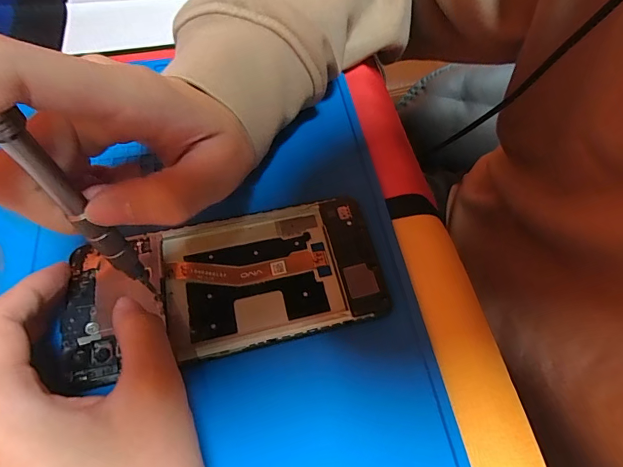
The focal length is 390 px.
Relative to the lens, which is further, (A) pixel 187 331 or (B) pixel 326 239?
(B) pixel 326 239

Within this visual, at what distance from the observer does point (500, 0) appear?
0.916 ft

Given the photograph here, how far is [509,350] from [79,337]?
10.77 inches

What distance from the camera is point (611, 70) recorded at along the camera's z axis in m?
0.23

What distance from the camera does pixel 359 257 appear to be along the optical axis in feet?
0.65

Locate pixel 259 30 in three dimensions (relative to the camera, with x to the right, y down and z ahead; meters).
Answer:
(-0.028, -0.110, 0.212)

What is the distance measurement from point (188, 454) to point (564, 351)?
235mm

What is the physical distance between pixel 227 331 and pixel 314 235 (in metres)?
0.07

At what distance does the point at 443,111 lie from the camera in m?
0.57

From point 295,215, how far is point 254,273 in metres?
0.04

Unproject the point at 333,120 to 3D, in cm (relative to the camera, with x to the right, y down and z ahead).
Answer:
(1.5, -7.5, 25.7)

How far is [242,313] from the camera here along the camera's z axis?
0.19m

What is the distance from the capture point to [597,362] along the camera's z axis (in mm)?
219

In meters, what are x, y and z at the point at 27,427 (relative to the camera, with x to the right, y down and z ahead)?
(-0.084, 0.057, 0.117)

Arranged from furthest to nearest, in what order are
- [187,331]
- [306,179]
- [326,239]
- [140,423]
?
1. [306,179]
2. [326,239]
3. [187,331]
4. [140,423]

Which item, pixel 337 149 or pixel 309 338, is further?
pixel 337 149

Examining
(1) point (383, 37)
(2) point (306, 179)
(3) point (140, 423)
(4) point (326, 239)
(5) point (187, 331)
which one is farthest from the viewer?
(1) point (383, 37)

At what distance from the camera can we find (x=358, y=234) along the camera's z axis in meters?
0.21

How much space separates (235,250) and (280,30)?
0.12 meters

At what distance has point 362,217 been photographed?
0.21 meters

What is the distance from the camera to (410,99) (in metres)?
0.61

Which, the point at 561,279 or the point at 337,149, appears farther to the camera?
the point at 561,279

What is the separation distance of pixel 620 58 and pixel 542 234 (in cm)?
15.4
